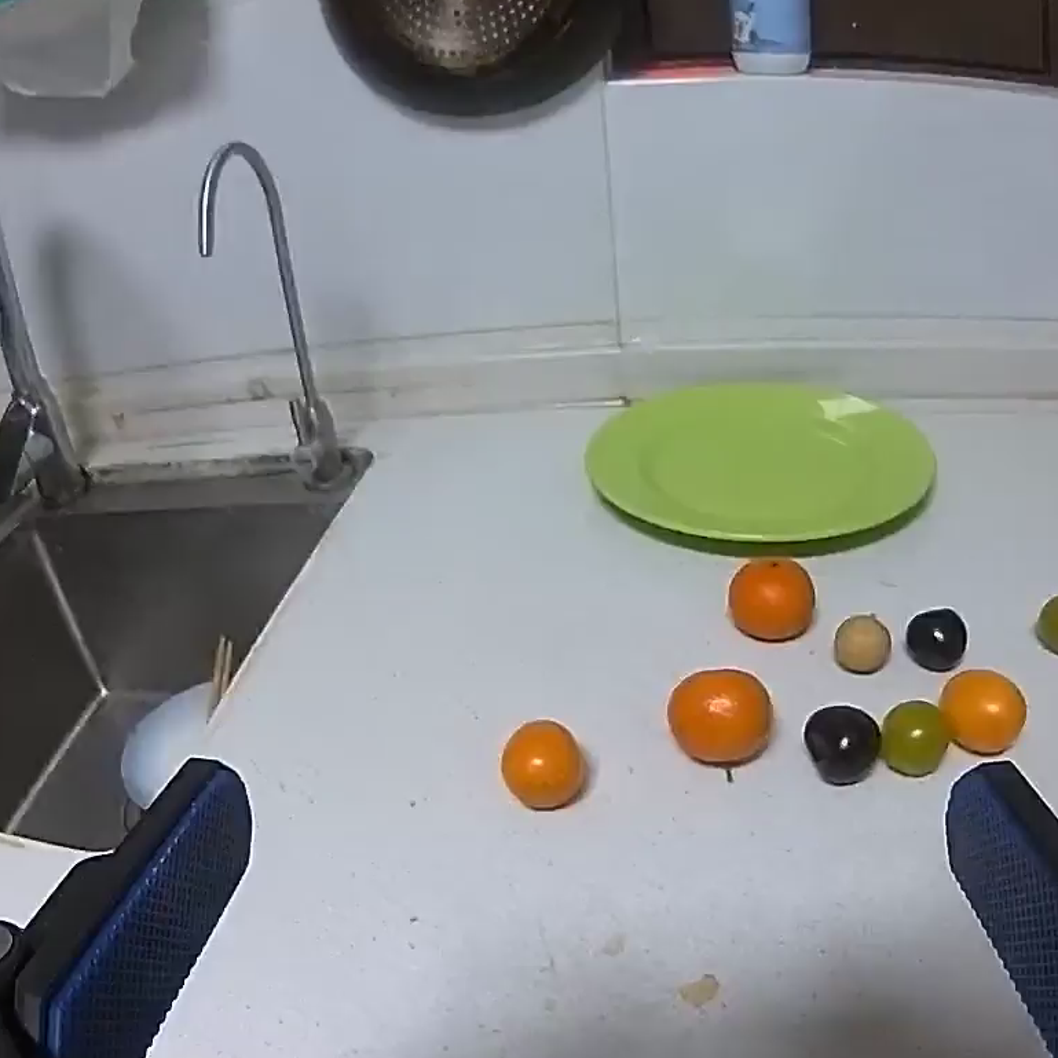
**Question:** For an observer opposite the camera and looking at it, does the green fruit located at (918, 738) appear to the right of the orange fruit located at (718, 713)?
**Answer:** no

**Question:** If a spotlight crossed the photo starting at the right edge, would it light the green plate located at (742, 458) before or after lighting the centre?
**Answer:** before

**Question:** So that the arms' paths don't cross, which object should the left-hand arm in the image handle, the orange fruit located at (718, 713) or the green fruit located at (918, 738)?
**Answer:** the orange fruit

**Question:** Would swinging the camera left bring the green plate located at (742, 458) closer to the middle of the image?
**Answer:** no

